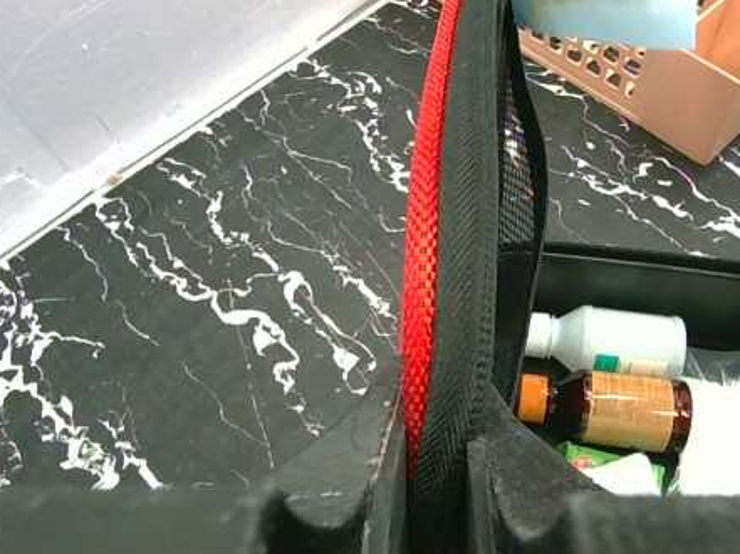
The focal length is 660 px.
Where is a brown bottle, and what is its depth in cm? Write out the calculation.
Position in the image: (623, 410)
Endpoints: (601, 443), (609, 373)
Apparent size = √((609 - 601)² + (443 - 373)²) = 70 px
Actual size ≈ 4.1 cm
Distance = focal length · actual size / apparent size = 660 · 4.1 / 70 = 38.7 cm
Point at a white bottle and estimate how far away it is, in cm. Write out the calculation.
Position in the image: (594, 338)
Endpoints: (604, 369), (609, 309)
Apparent size = √((609 - 604)² + (369 - 309)²) = 60 px
Actual size ≈ 3.9 cm
Distance = focal length · actual size / apparent size = 660 · 3.9 / 60 = 42.9 cm
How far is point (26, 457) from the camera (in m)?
0.428
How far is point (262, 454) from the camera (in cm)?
42.7
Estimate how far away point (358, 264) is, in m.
0.495
